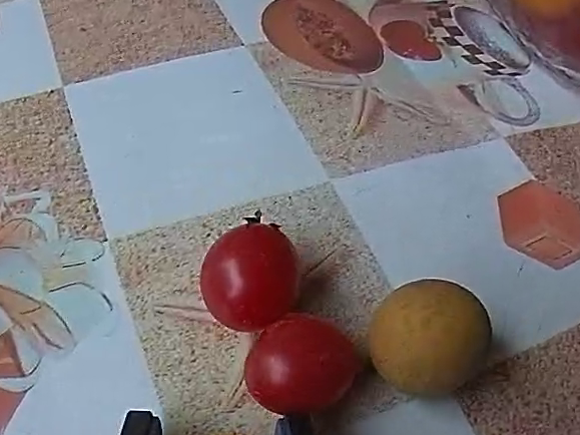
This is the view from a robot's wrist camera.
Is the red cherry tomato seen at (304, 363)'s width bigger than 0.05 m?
No.
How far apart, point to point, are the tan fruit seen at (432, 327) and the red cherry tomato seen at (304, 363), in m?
About 0.027 m.
